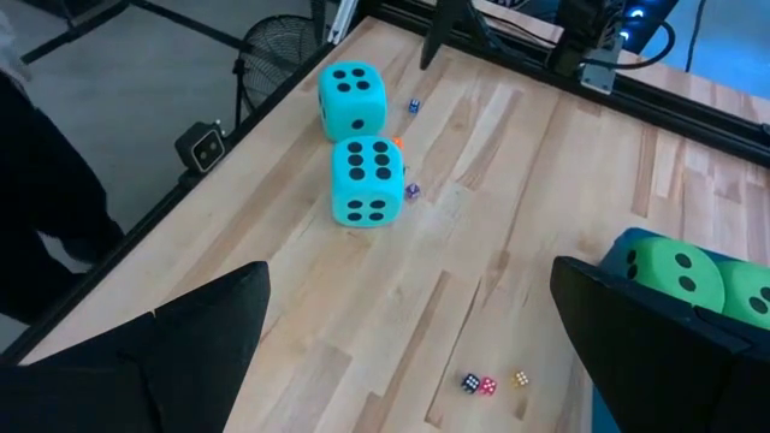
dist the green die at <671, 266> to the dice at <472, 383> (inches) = 9
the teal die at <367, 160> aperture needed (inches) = 3
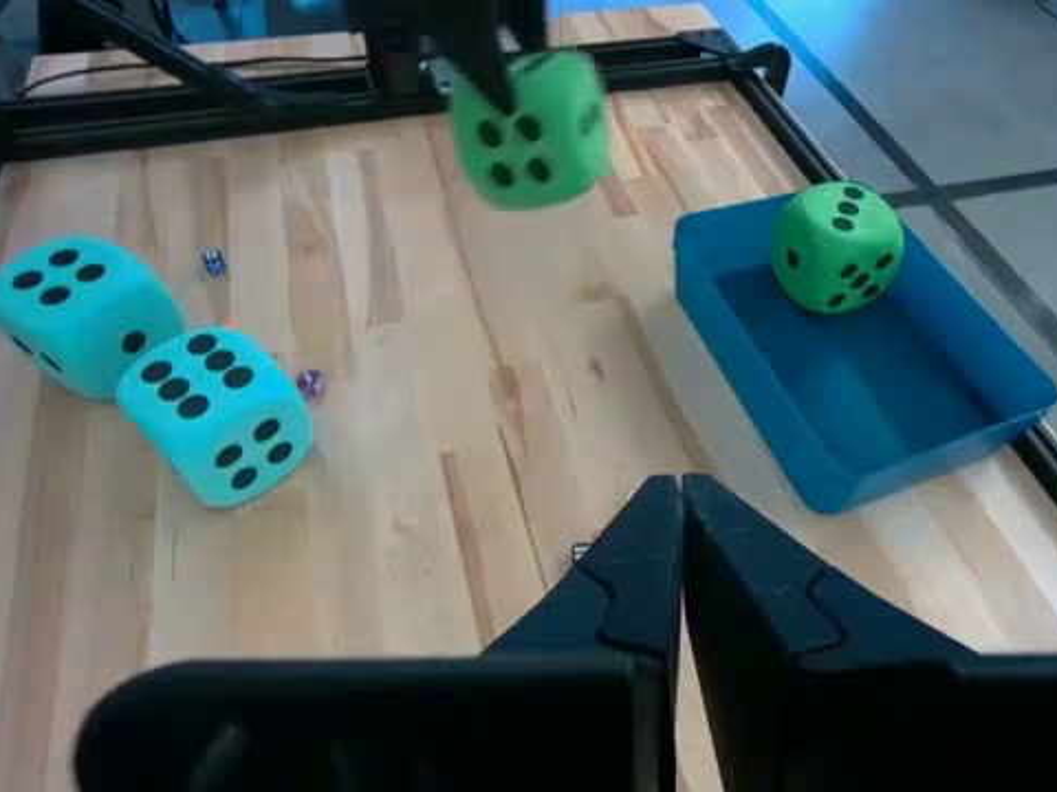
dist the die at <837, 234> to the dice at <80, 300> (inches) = 20
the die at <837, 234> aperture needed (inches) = 4
